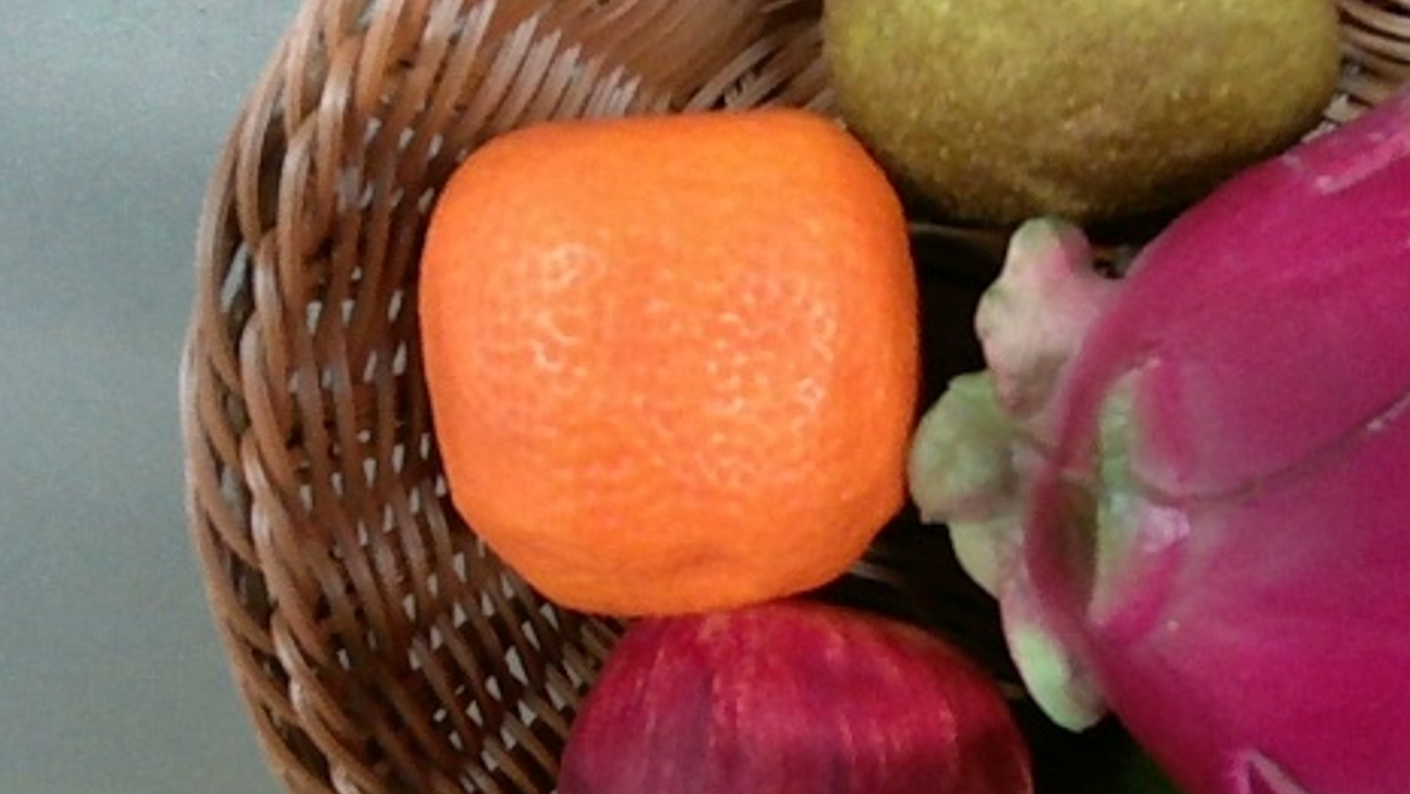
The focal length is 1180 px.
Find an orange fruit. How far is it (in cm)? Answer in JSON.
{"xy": [668, 301], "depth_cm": 13.9}
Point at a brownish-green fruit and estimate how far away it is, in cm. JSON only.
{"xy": [1087, 16], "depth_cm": 14.0}
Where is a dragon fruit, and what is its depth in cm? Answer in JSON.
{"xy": [1396, 498], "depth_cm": 11.6}
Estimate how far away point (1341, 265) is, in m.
0.125
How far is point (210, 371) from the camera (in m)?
0.158
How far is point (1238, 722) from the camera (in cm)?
13.0
